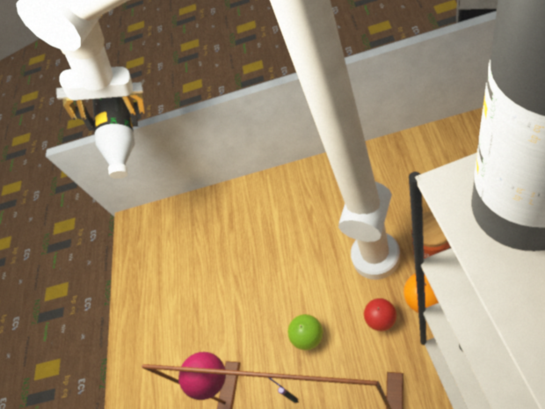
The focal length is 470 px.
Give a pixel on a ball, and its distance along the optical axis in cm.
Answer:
(201,381), 64.5 cm

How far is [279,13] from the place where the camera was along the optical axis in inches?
19.24

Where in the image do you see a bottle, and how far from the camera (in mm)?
(113, 133), 834 mm

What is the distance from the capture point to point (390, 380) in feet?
2.78

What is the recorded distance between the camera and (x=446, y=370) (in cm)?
83.2

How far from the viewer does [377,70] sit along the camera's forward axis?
989 millimetres

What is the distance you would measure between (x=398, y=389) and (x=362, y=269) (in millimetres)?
239

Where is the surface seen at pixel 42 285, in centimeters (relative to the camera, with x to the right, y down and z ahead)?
(-104.6, 37.2, 222.4)

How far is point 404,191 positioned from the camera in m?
1.06

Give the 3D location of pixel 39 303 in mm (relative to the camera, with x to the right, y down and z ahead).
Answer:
(-1039, 446, 2174)

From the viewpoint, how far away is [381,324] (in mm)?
870

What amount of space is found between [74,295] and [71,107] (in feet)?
5.10

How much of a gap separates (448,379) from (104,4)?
78.7cm

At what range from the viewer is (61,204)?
2465 mm

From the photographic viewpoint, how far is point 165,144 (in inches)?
42.97

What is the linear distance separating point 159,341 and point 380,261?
50.7 cm
